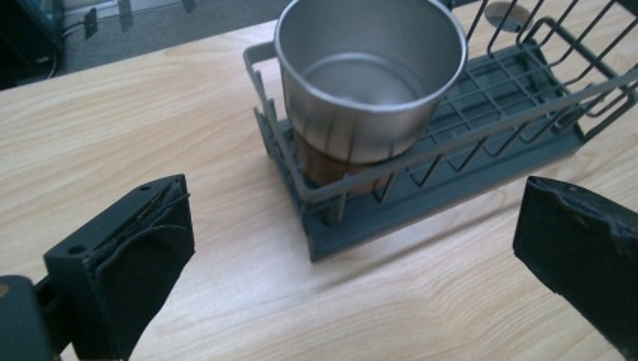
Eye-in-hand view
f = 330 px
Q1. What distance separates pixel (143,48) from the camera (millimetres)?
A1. 1228 mm

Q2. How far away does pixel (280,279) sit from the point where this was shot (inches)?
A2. 8.5 in

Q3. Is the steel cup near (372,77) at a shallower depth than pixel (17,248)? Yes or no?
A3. yes

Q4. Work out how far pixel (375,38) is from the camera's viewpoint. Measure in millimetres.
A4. 168 mm

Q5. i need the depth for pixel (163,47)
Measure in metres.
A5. 1.231 m

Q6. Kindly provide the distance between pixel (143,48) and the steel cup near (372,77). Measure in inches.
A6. 52.6 in

